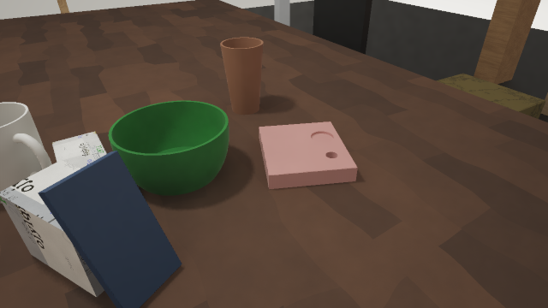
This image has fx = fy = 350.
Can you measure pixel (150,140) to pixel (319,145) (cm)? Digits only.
22.5
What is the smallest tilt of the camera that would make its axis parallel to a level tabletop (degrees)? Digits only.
33
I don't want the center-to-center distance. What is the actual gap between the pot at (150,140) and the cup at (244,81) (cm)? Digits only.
9.7
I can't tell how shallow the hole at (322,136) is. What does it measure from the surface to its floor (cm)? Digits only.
0.4
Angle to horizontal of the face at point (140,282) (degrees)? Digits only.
67
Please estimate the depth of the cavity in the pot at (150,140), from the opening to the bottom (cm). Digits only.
6.1
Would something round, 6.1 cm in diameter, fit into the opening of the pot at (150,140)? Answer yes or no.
yes
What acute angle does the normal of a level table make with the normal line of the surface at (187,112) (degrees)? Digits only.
87
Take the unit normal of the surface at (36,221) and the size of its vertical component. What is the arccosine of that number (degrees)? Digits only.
89
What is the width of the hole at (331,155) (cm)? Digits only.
1.5
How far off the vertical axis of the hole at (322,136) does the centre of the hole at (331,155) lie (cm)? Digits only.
4.6
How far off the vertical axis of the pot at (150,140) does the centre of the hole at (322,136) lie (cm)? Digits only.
19.2
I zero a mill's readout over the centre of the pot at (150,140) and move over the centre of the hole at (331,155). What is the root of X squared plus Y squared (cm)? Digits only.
19.2
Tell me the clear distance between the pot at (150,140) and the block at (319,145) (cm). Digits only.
4.5
